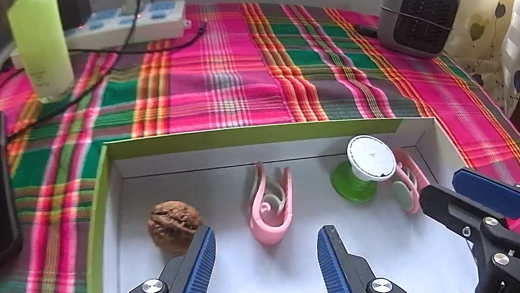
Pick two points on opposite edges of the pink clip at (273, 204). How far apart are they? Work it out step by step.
Physical size: about 2.2 cm
Endpoints: (252, 202), (291, 206)
Size in the image = sqrt((291 - 252)^2 + (206 - 202)^2) = 39 px
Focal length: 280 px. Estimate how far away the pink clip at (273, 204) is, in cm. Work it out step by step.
Depth = focal length * physical size / size in the image = 280 * 2.2 / 39 = 15.8 cm
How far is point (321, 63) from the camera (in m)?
0.283
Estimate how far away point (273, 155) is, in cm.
18.0
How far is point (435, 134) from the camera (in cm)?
19.2
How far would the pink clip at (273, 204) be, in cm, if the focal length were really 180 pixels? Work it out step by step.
Depth = focal length * physical size / size in the image = 180 * 2.2 / 39 = 10.2 cm
